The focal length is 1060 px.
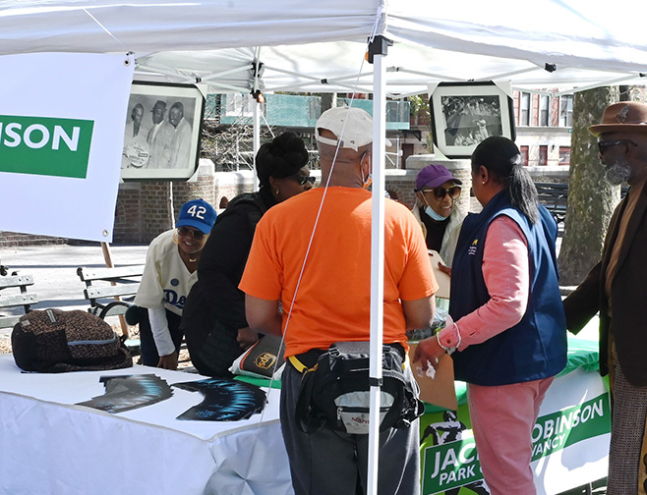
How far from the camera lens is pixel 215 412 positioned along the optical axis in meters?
4.15

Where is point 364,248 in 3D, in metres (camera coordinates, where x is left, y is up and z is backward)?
(-0.14, -0.01, -3.62)

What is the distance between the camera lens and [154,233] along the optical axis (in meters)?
19.6

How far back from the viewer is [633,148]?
434cm

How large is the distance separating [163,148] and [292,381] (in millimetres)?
3572

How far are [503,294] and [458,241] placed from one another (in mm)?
320

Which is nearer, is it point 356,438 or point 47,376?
point 356,438

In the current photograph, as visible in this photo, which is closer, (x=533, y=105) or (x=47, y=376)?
(x=47, y=376)

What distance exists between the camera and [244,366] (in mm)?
4770

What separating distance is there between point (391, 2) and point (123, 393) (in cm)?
198

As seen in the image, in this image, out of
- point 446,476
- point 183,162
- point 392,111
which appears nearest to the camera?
point 446,476

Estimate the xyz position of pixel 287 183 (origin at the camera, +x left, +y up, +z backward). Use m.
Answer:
(0.17, 0.30, -4.87)

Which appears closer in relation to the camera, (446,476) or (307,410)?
(307,410)

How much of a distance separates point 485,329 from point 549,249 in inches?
22.2

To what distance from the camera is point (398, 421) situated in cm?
359

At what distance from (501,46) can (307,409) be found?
5.06 feet

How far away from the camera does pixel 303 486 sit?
3660 millimetres

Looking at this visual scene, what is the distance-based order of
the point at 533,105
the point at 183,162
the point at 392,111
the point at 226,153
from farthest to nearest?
the point at 533,105
the point at 392,111
the point at 226,153
the point at 183,162

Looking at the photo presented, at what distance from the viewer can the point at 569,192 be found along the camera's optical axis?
12.6 meters

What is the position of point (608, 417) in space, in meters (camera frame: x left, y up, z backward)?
(-1.46, -0.88, -5.44)

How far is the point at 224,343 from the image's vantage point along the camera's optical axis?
4.89 metres

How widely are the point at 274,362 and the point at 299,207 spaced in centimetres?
125

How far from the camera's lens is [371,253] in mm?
3529
